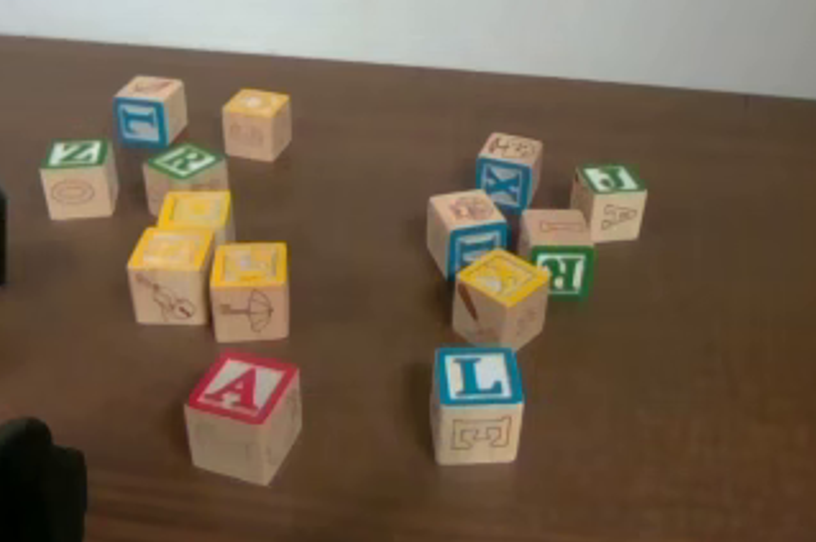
Question: Hooking the plain wood-coloured block @ (x=257, y=116) and towing it rightward across the picture would take it which way, away from the centre or toward the centre? Format: JSON
Answer: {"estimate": "toward the centre"}

Question: To make the plain wood-coloured block @ (x=257, y=116) as far from the camera as the wooden cube @ (x=246, y=397), which way would the plain wood-coloured block @ (x=257, y=116) need to move, away from the camera or toward the camera? Format: JSON
Answer: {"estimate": "toward the camera"}

Question: In top-left-origin pixel coordinates, would checking whether the y of the plain wood-coloured block @ (x=257, y=116) is below the y of the wooden cube @ (x=246, y=397) numerically return true? Format: JSON
Answer: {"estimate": "yes"}

